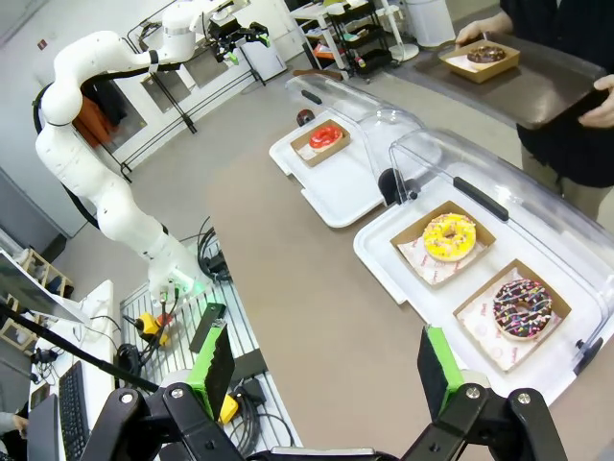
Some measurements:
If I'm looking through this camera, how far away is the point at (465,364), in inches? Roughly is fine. That's 18 inches.
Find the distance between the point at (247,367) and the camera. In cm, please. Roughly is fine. Looks like 77 centimeters.
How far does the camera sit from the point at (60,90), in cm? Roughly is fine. It's roughly 62 centimeters from the lens.
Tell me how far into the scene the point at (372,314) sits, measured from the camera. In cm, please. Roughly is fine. It's 58 centimeters away.
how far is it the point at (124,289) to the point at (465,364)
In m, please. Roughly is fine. ~2.64 meters
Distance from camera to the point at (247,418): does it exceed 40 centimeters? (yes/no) Yes.
